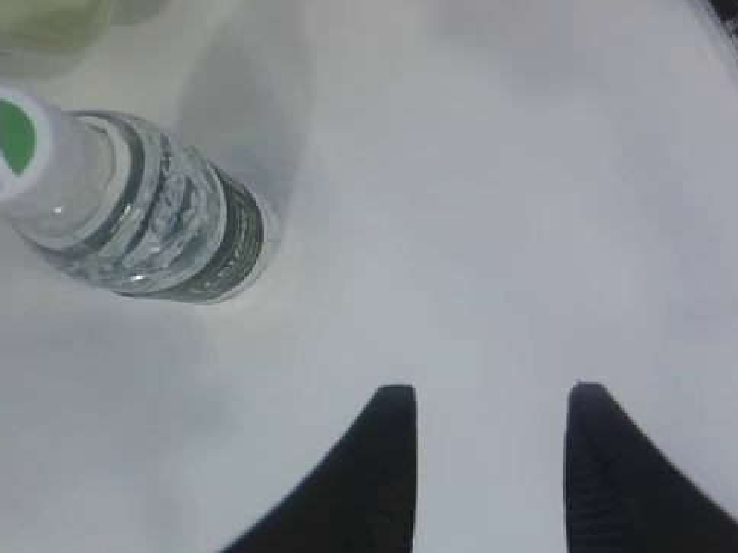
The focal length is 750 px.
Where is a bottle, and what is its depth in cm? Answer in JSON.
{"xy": [112, 198], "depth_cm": 22.9}
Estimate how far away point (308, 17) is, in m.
0.383
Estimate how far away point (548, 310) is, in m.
0.367
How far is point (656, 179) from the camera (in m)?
0.376
